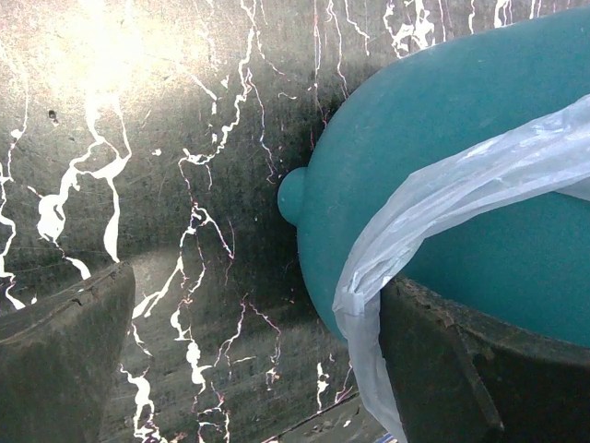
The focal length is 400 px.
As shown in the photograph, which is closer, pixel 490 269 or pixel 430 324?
pixel 430 324

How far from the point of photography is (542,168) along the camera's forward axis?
4.49 inches

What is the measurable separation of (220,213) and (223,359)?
0.092 m

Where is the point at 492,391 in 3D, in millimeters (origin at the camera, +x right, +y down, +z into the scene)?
(36, 31, 76)

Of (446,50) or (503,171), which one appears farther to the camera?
(446,50)

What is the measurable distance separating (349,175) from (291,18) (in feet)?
0.346

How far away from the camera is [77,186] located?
0.174 metres

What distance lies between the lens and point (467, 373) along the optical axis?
85mm

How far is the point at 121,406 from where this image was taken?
0.207 metres

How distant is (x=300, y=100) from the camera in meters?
0.238

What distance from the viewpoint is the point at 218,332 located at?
9.29 inches

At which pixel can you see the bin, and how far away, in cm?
[519,241], 12.6 cm

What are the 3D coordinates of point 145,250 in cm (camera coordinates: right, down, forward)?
(-7.7, 1.5, 19.9)

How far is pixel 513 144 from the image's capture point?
4.62 inches

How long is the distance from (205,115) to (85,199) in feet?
0.240

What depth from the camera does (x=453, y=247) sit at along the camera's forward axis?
0.137 metres

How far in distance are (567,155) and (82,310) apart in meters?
0.135

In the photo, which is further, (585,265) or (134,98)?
(134,98)
